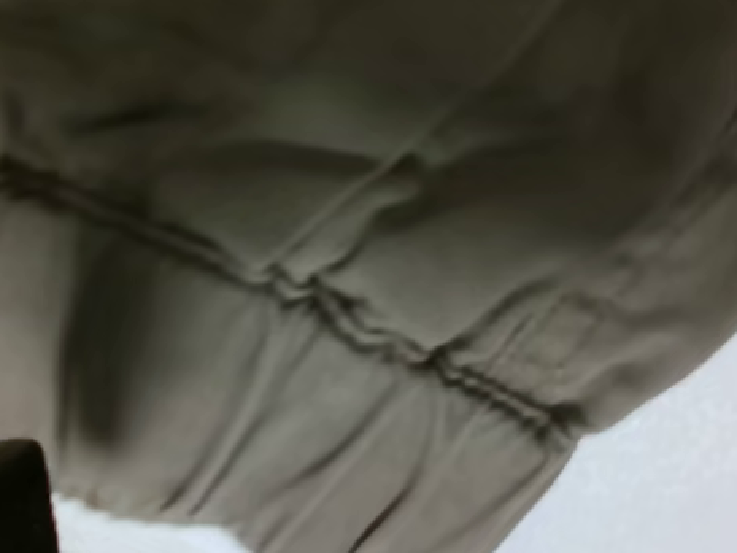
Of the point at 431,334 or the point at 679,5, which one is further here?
the point at 431,334

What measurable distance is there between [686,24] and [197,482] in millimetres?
94

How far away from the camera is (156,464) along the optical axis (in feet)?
0.473

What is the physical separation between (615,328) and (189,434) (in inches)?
2.48

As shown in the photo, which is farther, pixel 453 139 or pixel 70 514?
pixel 70 514

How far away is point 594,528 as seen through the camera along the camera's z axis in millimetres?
153

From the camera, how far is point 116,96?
4.81 inches

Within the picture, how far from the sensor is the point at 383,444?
14.6 centimetres

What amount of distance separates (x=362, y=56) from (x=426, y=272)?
0.102 feet

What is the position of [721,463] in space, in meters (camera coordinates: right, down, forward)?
(0.052, 0.027, 0.144)

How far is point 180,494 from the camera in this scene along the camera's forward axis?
148mm

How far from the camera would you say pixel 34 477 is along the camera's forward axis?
104mm

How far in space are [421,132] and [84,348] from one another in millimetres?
55

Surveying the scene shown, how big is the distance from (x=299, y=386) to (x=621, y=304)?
0.047m

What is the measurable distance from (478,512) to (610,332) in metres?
0.038

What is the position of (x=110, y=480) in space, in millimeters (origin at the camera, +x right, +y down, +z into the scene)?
(-38, 30, 144)

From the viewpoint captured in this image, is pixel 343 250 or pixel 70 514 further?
pixel 70 514

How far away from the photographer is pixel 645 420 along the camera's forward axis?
0.466ft

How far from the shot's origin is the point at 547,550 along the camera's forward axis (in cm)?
15.6

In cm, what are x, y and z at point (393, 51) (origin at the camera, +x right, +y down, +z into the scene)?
(0.3, -2.8, 11.8)

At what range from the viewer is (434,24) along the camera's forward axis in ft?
0.381
